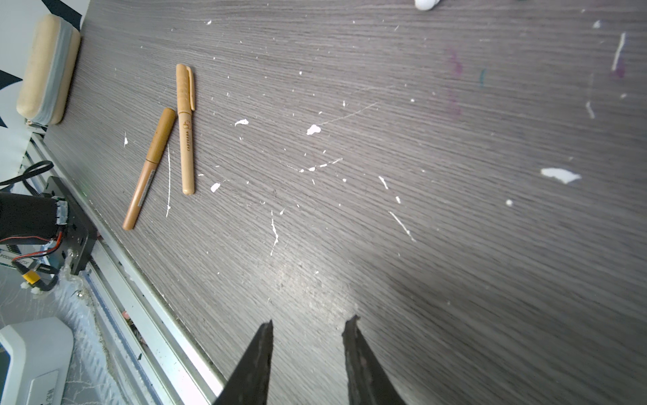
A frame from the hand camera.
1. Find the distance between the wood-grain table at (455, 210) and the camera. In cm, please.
12.3 cm.
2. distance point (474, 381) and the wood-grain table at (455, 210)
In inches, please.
3.1 in.
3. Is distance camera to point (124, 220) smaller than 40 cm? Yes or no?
Yes.
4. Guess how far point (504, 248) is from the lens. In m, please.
0.111 m.
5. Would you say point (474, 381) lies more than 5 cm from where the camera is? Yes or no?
Yes.
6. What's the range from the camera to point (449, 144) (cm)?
12.8 cm.
